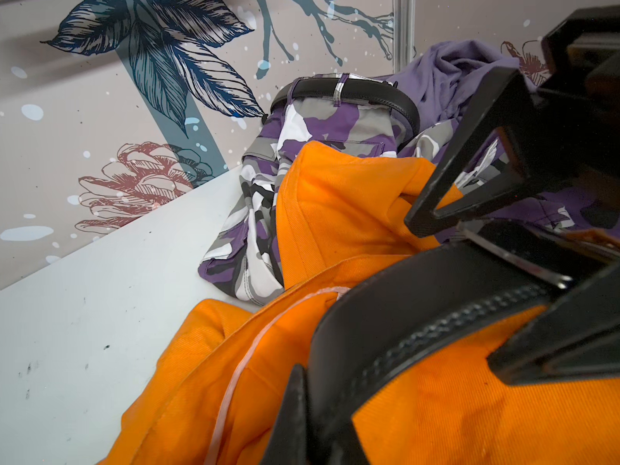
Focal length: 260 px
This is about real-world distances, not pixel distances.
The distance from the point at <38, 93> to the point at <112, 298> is thirteen inches.
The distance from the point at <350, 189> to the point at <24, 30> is twenty inches.
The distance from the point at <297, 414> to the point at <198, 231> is sixteen inches.
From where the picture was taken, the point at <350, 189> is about eleven inches away.
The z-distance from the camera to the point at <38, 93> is sixteen inches.
